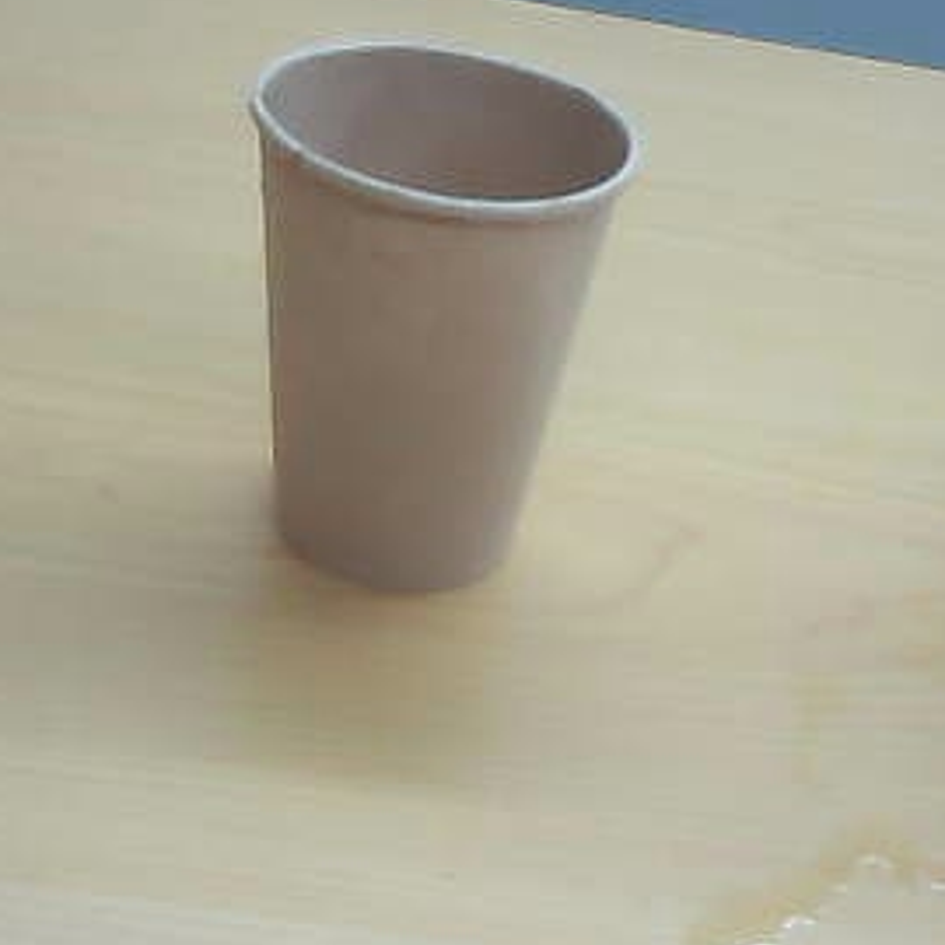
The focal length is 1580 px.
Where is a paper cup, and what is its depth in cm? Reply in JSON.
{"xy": [425, 306], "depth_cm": 28.6}
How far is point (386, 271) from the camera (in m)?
0.282
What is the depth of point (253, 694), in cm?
30.5
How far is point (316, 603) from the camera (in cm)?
33.0
